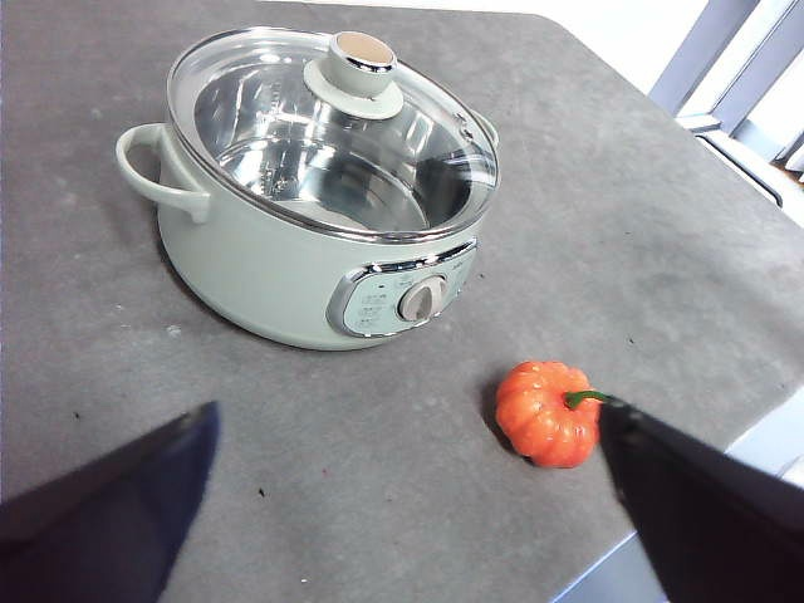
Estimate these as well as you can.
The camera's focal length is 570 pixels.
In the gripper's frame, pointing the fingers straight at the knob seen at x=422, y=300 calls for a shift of 0.8 cm right and 6.7 cm down.
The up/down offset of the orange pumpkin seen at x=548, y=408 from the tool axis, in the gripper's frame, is 14.8 cm down.
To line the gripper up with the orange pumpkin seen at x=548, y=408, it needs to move 10.0 cm right.
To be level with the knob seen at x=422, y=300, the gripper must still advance 25.9 cm.
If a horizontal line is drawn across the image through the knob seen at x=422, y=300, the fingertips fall below it.
